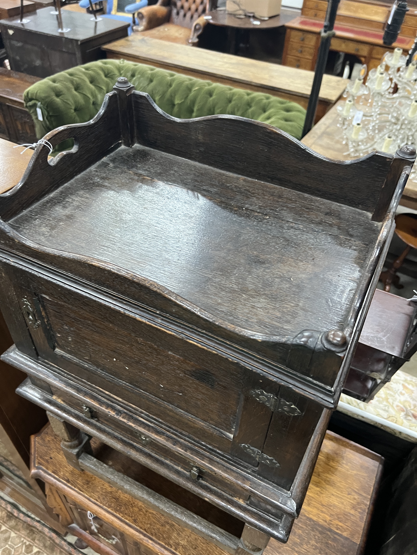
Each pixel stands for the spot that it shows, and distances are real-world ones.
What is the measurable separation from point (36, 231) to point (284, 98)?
2.09m

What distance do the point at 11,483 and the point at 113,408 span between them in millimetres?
1055

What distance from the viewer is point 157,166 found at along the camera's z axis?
860 mm

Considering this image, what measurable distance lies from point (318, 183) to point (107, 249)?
1.37ft

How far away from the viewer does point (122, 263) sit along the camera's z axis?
641 millimetres

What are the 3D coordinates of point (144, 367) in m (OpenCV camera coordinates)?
(-0.10, 0.15, 0.66)

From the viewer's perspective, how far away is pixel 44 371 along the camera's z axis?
821 millimetres

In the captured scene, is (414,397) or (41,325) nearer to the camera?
(41,325)

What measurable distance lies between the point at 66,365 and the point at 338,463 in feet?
2.49

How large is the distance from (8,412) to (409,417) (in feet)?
3.66

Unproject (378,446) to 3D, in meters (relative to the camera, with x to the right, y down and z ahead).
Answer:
(0.51, 0.51, 1.23)

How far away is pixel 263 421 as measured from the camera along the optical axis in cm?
57

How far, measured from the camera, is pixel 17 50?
116 inches

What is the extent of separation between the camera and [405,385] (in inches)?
47.6

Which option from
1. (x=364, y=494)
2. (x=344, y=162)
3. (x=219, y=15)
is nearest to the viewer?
(x=344, y=162)

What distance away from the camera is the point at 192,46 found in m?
3.55

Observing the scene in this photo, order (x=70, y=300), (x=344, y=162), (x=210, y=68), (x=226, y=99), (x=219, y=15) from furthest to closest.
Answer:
(x=219, y=15) → (x=210, y=68) → (x=226, y=99) → (x=344, y=162) → (x=70, y=300)

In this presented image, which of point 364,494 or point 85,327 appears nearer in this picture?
point 85,327

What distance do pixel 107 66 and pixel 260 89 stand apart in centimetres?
89

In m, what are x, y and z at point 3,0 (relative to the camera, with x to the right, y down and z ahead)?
(-1.71, -2.32, 3.41)

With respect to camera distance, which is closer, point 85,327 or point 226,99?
point 85,327

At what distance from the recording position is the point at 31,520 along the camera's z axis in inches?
61.2

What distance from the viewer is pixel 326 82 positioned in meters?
2.46
